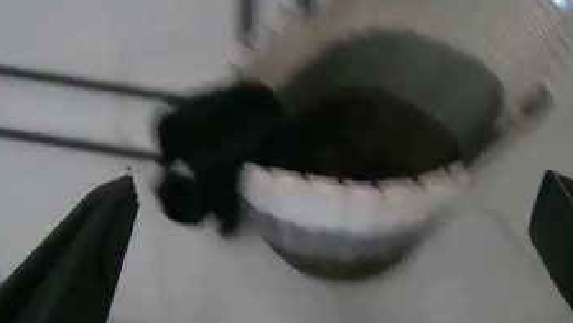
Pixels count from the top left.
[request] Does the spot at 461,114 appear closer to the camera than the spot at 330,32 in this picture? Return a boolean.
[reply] False
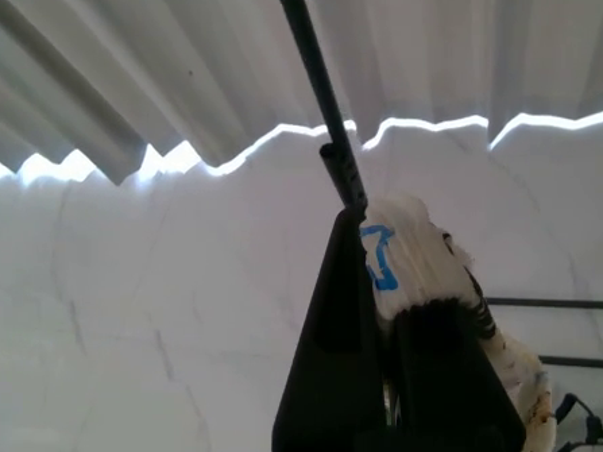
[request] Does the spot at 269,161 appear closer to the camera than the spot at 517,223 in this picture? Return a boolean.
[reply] False
